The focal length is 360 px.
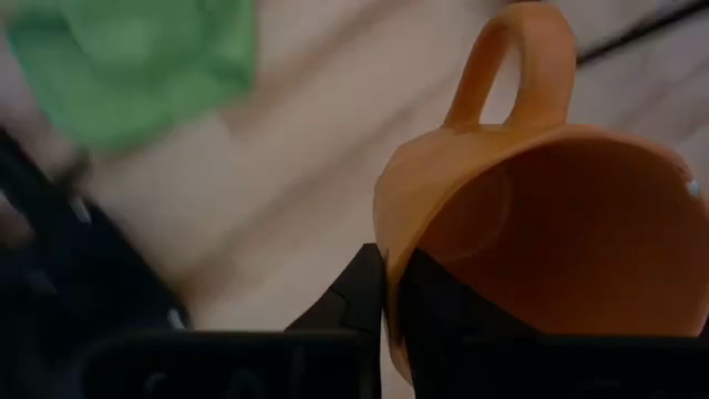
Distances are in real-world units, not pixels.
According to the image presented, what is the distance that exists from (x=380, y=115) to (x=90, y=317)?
0.262m

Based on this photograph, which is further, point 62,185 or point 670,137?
point 670,137

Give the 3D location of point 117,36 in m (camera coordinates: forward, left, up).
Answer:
(0.245, 0.165, 0.115)

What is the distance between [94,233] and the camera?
0.254 meters

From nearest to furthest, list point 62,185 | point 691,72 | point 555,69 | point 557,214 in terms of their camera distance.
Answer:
point 555,69, point 557,214, point 62,185, point 691,72

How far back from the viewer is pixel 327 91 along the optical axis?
0.296 meters

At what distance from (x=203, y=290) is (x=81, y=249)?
88mm

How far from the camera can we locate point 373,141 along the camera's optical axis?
12.05 inches

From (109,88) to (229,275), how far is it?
16.2cm

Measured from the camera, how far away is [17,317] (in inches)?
7.86

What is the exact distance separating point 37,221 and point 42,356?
0.310 feet

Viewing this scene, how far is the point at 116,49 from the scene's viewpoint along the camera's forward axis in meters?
0.246

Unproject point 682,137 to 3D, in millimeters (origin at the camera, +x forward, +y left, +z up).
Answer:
(374, -344, 69)

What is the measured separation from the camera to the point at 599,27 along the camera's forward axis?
0.291 metres

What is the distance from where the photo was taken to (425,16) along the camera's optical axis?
1.013ft

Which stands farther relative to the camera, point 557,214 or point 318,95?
point 318,95

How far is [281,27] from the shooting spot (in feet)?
0.941
